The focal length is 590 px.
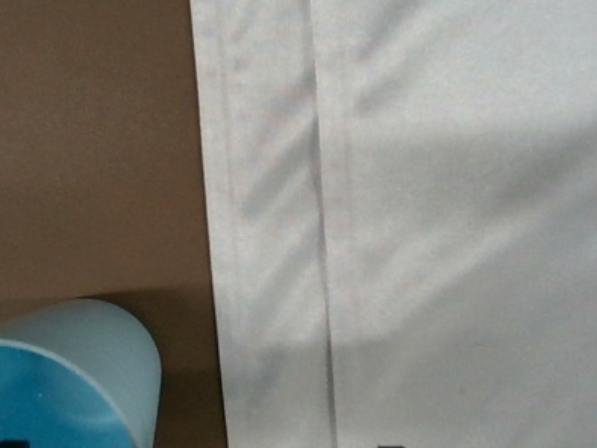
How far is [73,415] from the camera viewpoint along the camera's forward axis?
227 millimetres

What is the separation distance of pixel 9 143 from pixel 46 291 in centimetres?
5.8

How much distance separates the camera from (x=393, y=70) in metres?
0.216

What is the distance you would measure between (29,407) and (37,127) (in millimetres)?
109

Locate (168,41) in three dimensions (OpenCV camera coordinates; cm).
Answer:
(-4.7, -6.6, 21.1)

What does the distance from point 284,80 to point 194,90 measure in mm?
33

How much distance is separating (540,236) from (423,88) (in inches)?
2.77

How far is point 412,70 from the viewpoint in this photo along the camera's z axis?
21.6cm

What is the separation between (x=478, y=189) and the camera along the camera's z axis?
223 millimetres

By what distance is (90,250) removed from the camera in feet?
0.720

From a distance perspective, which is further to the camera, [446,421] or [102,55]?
[446,421]

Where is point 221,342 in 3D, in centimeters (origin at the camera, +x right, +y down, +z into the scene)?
(-3.0, 4.6, 22.5)

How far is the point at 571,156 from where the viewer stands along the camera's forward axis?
8.79 inches

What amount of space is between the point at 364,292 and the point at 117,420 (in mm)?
110

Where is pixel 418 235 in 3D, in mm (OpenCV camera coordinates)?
(44, 4, 224)

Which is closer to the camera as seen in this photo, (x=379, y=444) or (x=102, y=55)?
(x=102, y=55)

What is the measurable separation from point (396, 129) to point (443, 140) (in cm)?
1.8

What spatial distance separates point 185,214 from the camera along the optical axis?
22.0 centimetres

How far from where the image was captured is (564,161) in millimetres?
223

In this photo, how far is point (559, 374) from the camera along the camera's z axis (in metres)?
0.234
